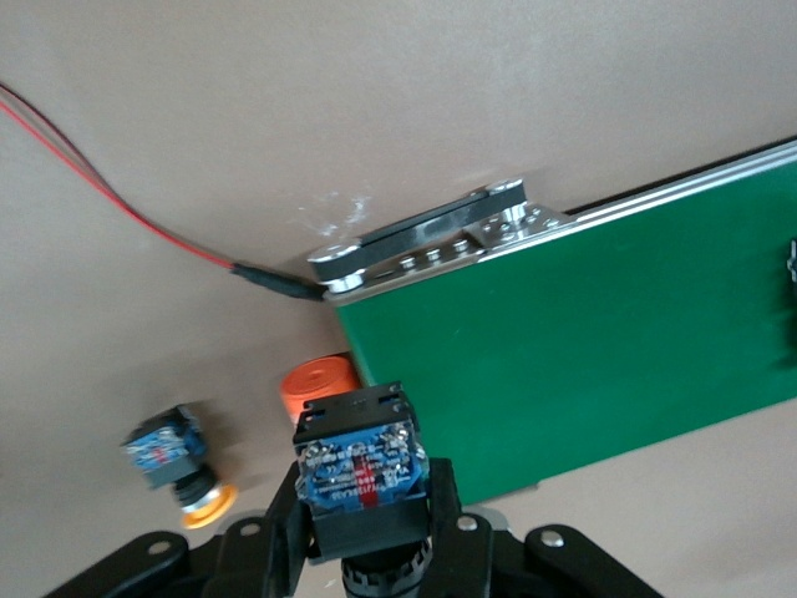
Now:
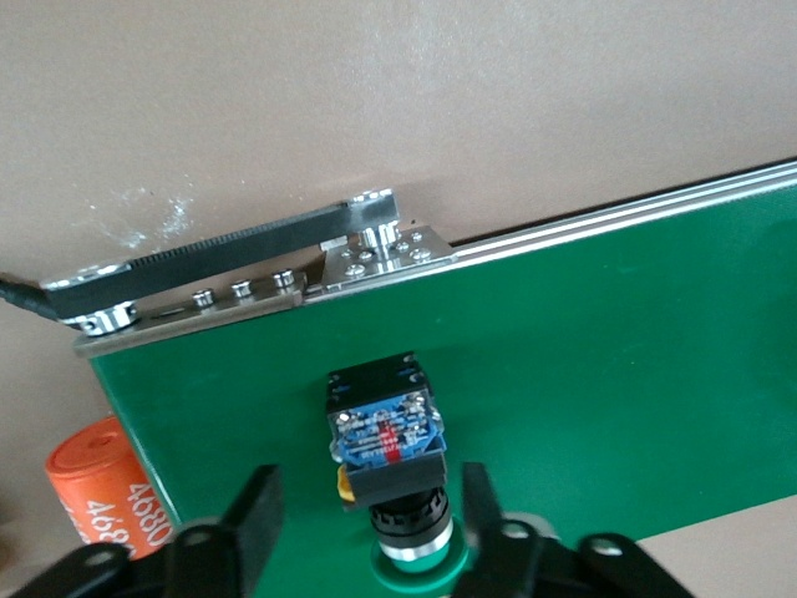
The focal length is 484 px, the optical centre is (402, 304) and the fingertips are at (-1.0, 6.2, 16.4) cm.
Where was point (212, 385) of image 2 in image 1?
[416, 321]
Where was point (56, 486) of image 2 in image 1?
[288, 405]
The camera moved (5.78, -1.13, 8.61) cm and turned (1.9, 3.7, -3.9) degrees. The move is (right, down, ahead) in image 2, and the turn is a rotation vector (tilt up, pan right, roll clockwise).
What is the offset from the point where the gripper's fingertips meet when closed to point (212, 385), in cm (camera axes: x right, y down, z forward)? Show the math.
Same point in image 1: (416, 321)
Lens distortion: small
Without the rotation = (416, 321) rotated by (-1.9, -3.7, 3.9) degrees = (383, 337)
Parallax in x = 383 - 212 = 171 px
Pixels from centre = 383 - 402 = -19 px
Depth = (focal length * move right - pixels from centre * move ahead) / parallax = (484 * 5.78 - (-19) * 8.61) / 171 = (2797.52 - (-163.59)) / 171 = 2961.11 / 171 = 17.3 cm
Right of the camera = (x - centre x) * depth / focal length = (212 - 402) * 17.3 / 484 = -6.8 cm
Down from the camera = (y - centre y) * depth / focal length = (385 - 304) * 17.3 / 484 = 2.9 cm
Offset = (right, down, depth) - fingertips = (-6.8, 2.9, 17.3) - (-1.0, 6.2, 16.4) = (-5.8, -3.3, 0.9) cm
Would the fingertips close on that exact spot? no
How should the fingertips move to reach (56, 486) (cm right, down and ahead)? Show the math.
Same point in image 1: (288, 405)
Lens distortion: small
Without the rotation = (288, 405) rotated by (-1.9, -3.7, 3.9) degrees = (246, 415)
Parallax in x = 246 - 56 = 190 px
Pixels from centre = 246 - 402 = -156 px
Depth = (focal length * move right - pixels from centre * move ahead) / parallax = (484 * 5.78 - (-156) * 8.61) / 190 = (2797.52 - (-1343.16)) / 190 = 4140.68 / 190 = 21.8 cm
Right of the camera ~ -15.8 cm
Down from the camera ~ 8.3 cm
Offset = (right, down, depth) - fingertips = (-15.8, 8.3, 21.8) - (-1.0, 6.2, 16.4) = (-14.8, 2.1, 5.4) cm
Would the fingertips close on that exact spot? no
